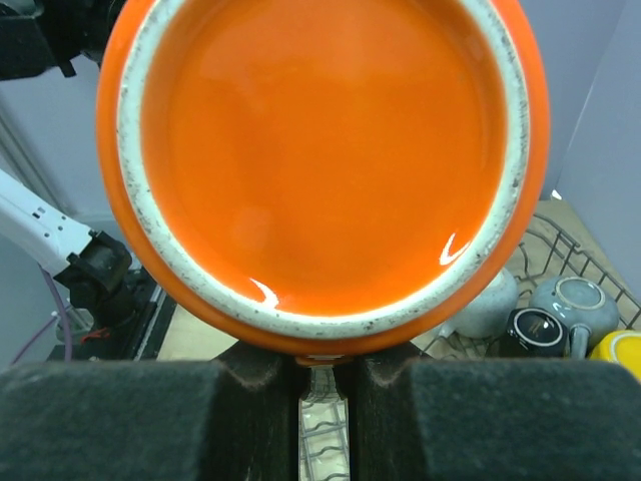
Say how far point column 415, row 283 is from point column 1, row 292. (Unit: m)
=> Roughly 0.849 m
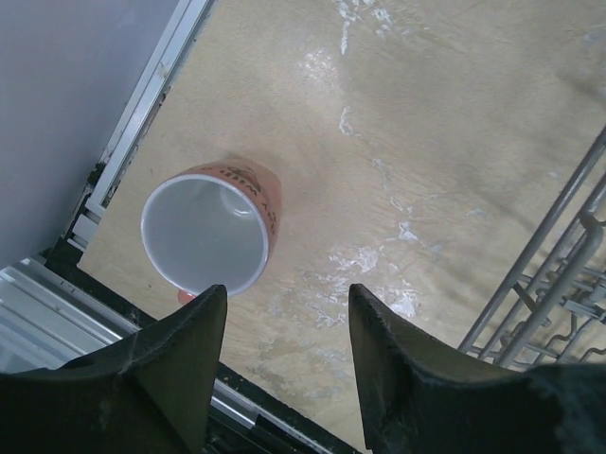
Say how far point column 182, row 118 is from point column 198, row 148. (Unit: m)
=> Roughly 0.023 m
